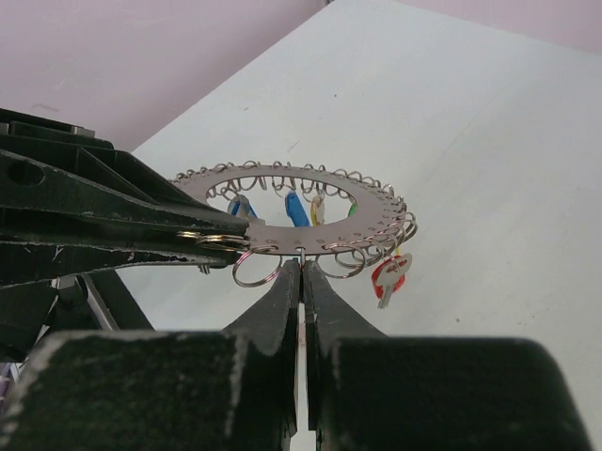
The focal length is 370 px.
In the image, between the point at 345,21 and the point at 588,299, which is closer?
the point at 588,299

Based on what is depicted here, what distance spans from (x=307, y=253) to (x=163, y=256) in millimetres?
63

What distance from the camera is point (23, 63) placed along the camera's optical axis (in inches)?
20.61

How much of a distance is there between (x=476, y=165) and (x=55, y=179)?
1.530 ft

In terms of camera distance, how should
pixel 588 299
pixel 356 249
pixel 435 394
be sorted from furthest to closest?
pixel 588 299 → pixel 356 249 → pixel 435 394

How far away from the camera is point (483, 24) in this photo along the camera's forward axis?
0.615 m

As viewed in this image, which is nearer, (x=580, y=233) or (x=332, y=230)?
(x=332, y=230)

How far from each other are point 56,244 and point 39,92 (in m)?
0.566

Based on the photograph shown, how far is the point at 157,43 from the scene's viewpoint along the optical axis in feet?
2.066

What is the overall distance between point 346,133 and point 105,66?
41.0 cm

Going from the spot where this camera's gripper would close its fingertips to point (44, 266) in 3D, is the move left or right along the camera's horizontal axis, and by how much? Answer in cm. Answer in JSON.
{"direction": "left", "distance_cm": 9.8}

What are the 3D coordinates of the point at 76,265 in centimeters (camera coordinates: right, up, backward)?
(-9.1, -1.5, -14.5)

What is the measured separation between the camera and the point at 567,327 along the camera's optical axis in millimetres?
350

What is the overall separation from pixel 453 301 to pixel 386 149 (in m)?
0.235

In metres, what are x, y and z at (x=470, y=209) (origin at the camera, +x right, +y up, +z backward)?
(0.200, 0.023, -0.442)

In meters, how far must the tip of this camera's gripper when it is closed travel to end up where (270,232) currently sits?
0.033

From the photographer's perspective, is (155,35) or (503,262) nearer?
(503,262)

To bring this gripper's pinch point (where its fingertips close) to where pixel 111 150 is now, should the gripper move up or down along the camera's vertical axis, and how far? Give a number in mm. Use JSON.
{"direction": "up", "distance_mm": 55}

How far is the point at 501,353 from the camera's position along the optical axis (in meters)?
0.033

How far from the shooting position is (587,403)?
31.6 cm

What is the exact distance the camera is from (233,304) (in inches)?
17.54

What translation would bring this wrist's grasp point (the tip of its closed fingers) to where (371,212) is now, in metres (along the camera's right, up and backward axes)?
(0.038, 0.025, -0.054)

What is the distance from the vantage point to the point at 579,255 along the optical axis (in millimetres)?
383

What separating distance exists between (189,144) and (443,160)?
40.9 centimetres

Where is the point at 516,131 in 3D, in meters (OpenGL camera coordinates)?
(0.282, 0.129, -0.486)

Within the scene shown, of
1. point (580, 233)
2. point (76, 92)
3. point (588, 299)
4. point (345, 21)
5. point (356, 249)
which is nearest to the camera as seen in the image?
point (356, 249)

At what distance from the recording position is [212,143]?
2.015ft
